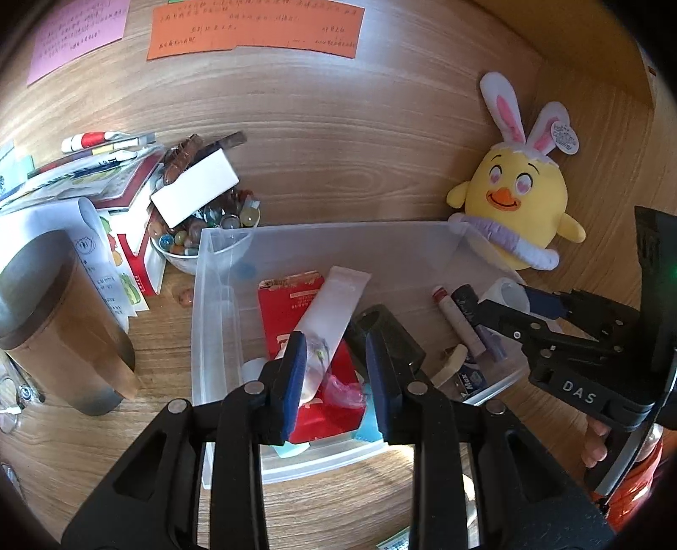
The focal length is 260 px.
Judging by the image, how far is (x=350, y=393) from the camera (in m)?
0.144

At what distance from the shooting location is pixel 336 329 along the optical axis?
16.8cm

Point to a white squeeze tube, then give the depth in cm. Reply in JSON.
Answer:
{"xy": [334, 305], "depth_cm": 18.2}

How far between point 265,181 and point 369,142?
0.128 meters

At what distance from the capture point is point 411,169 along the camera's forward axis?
1.056 ft

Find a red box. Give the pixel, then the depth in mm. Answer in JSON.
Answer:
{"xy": [279, 313], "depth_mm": 187}

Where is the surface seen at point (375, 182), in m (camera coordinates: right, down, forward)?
(0.047, -0.117, 0.320)

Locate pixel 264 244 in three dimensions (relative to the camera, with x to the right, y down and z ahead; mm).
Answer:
(-57, -22, 192)

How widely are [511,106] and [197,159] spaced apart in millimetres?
377

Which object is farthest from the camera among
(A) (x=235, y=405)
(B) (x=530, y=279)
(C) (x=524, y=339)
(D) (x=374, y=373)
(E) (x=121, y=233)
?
(B) (x=530, y=279)

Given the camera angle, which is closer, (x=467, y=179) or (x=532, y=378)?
(x=532, y=378)

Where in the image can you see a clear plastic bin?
(212, 296)

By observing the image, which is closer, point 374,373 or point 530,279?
point 374,373

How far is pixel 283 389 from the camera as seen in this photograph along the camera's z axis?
7.5cm

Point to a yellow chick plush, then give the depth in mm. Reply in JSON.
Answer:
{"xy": [516, 203], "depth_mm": 254}

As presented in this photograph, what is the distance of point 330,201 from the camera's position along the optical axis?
0.317 metres

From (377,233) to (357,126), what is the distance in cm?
13.8

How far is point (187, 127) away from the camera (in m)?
0.196

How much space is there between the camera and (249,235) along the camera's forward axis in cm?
18.2

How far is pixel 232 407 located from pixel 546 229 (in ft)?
1.164

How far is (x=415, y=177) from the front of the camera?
0.333 meters

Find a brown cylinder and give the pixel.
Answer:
(55, 322)
